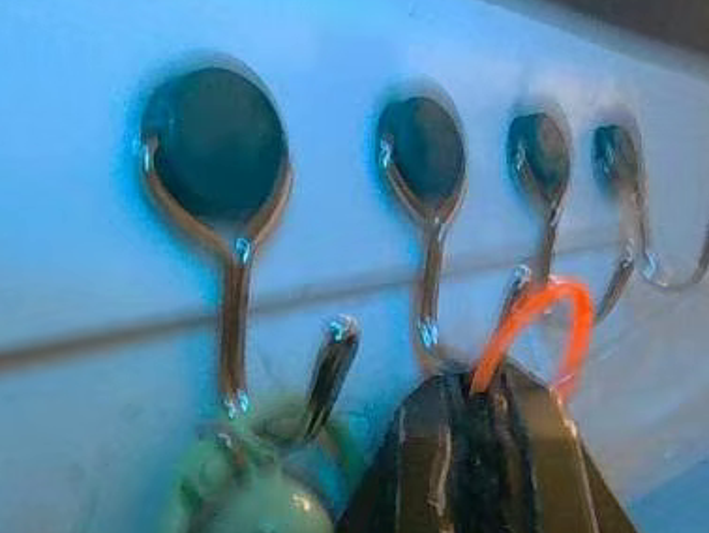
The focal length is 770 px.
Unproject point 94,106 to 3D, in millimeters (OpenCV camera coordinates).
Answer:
(-28, -17, 82)

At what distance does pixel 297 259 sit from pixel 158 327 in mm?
21

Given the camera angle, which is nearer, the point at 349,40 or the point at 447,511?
the point at 447,511

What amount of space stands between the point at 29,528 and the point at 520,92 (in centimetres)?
10.6

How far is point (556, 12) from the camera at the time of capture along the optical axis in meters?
0.156

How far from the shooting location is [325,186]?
10.2 cm

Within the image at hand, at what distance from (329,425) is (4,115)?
0.170ft

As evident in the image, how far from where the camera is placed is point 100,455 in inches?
3.12

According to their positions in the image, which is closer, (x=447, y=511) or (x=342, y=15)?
(x=447, y=511)

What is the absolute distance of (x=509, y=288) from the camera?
0.418 ft

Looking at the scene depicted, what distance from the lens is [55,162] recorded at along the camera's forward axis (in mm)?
78

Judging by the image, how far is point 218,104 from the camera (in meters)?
0.090

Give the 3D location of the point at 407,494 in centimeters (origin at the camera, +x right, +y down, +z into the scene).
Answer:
(0.5, 2.3, 7.9)

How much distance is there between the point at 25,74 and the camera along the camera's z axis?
7.7 cm

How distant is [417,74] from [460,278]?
3.3 cm

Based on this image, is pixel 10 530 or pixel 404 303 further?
pixel 404 303

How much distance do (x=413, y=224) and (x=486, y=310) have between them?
20mm

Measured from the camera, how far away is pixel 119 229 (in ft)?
0.270

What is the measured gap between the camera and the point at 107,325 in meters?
0.081

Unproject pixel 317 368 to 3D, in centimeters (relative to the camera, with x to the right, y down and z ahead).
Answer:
(-0.5, 1.3, 9.6)

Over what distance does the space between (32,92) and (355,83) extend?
0.152 ft
